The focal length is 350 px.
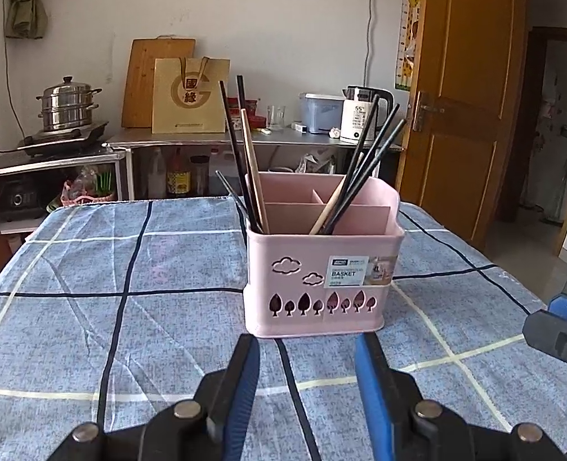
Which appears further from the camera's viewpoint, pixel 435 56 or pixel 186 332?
pixel 435 56

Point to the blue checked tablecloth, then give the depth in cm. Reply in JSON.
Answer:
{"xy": [85, 374], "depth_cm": 25.3}

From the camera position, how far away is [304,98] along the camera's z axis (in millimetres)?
1527

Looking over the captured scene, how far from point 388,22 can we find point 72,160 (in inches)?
65.24

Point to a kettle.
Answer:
[361,114]

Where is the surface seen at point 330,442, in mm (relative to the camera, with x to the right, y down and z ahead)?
(33, 155, 220)

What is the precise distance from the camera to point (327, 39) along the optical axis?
5.138 ft

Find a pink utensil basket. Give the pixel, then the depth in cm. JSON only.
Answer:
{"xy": [319, 282], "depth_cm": 31.7}

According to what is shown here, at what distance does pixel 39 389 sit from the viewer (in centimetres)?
22.5

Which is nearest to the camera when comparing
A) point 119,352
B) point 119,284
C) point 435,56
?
point 119,352

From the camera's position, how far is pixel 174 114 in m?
1.316

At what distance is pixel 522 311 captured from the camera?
37.3 centimetres

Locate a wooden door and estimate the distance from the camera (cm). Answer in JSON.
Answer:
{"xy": [468, 92], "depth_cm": 140.1}

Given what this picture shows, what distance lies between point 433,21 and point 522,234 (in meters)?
2.334

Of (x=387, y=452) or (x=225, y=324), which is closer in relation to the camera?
(x=387, y=452)

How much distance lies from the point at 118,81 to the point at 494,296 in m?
1.697

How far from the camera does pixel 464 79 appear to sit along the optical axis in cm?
136.3

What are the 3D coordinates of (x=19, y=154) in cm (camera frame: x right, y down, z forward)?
(-110.4, -33.5, 111.6)

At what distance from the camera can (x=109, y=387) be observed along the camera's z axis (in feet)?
0.804

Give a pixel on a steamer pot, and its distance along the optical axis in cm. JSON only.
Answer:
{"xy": [67, 109], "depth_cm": 114.1}

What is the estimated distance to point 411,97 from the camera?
1350 millimetres

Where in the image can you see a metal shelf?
(254, 143)

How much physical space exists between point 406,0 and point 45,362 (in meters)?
2.110
